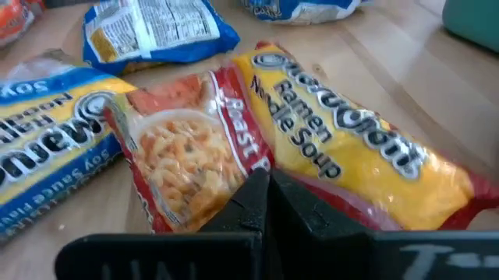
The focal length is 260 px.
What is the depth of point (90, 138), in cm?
12.2
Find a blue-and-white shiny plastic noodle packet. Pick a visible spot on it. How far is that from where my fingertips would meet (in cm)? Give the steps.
Where the fingertips would meet: pixel (273, 181), depth: about 10.9 cm
Blue-and-white shiny plastic noodle packet: pixel (143, 33), depth: about 18.3 cm
Ahead = object depth - fingertip depth = 18.3 - 10.9 = 7.4 cm
Right of the fingertips: about -8.7 cm
Down from the fingertips: about -9.4 cm
Distance = sqrt(ahead^2 + right^2 + down^2) = sqrt(7.4^2 + (-8.7)^2 + (-9.4)^2) = 14.8 cm
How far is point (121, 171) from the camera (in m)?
0.138
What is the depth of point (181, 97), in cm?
10.9
